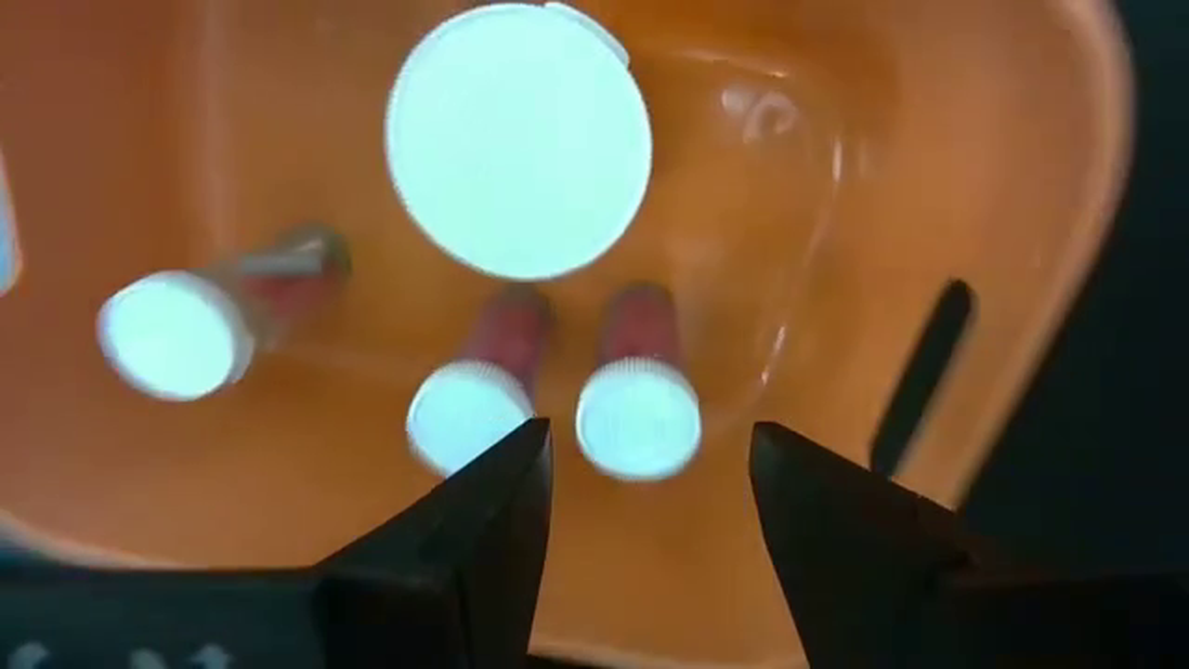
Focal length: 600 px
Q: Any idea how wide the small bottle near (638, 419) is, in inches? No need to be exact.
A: about 1 in
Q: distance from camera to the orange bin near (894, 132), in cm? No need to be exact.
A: about 15 cm
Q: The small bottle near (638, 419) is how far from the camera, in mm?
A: about 135 mm
